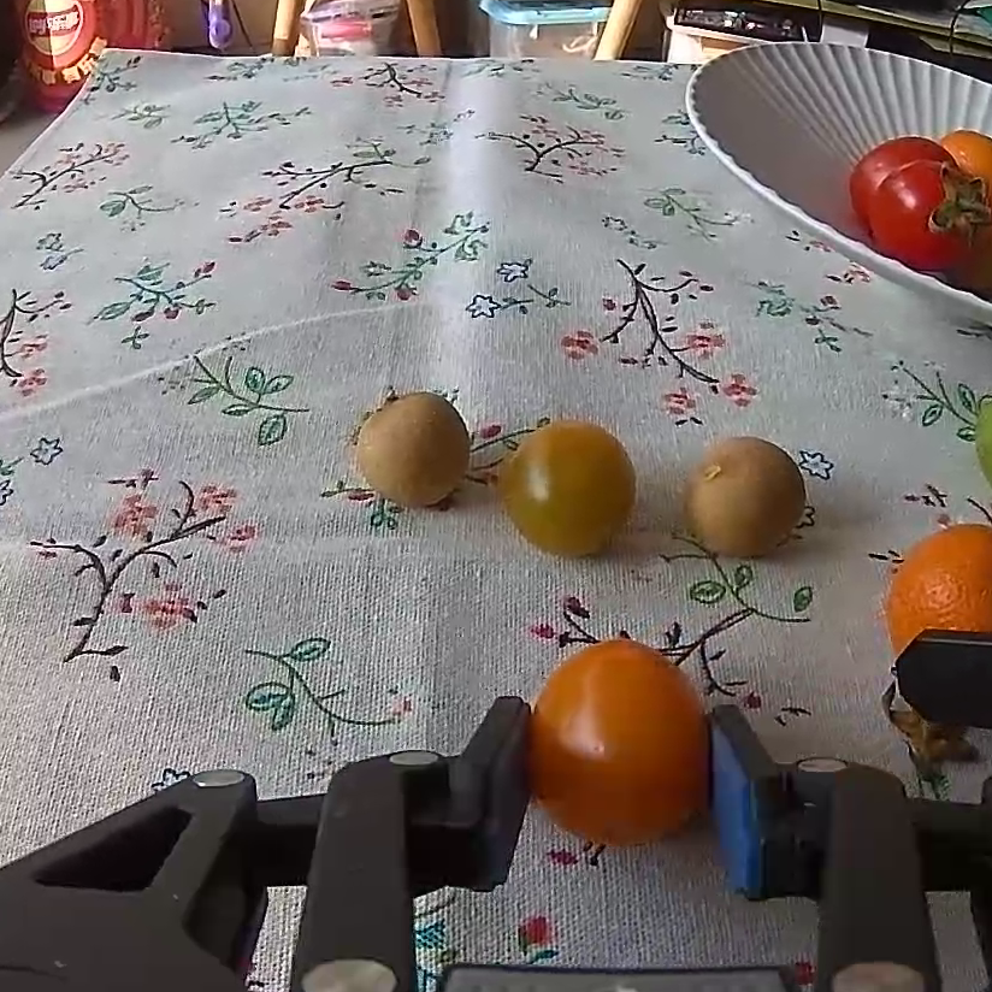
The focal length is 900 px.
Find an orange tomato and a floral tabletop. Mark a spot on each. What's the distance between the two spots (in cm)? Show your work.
Orange tomato: pixel (620, 738), depth ≈ 13.5 cm
Floral tabletop: pixel (163, 368), depth ≈ 21.5 cm
Difference in the image plane ≈ 14.2 cm
Depth difference = 21.5 - 13.5 = 8.0 cm
Straight-line distance = √(difference in the image plane² + depth difference²) = √(14.2² + 8.0²) = 16.3 cm
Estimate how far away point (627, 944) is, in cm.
13.9
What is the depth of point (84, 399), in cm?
20.5
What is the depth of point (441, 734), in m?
0.16
